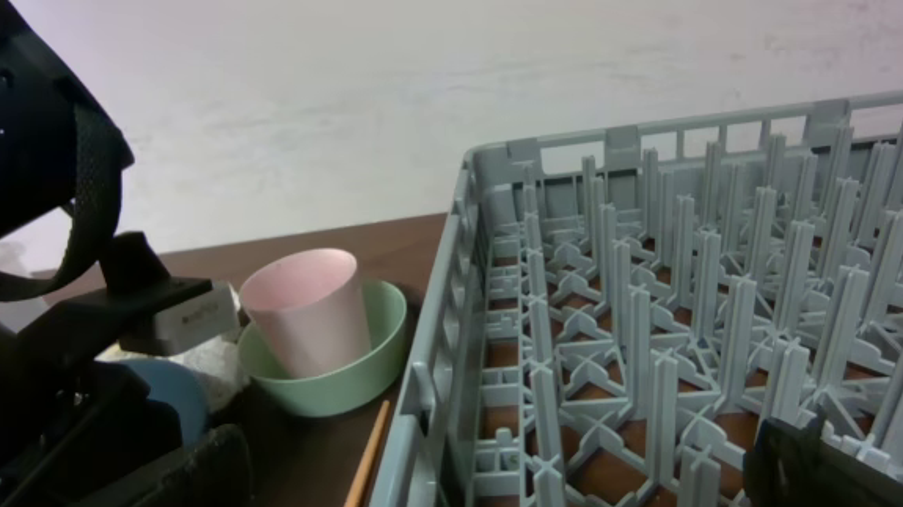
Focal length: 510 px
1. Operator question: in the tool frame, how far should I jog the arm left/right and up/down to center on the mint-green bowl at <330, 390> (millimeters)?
Left by 100 millimeters; down by 122 millimeters
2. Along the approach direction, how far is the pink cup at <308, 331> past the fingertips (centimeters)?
Approximately 19.4 centimeters
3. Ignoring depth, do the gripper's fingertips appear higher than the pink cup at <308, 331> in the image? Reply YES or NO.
NO
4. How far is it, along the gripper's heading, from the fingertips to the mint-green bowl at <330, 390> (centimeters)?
Approximately 18.6 centimeters
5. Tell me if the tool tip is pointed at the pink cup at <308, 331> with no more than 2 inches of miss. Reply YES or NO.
NO
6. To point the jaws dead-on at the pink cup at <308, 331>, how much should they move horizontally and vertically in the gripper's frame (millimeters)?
Left by 111 millimeters; down by 84 millimeters
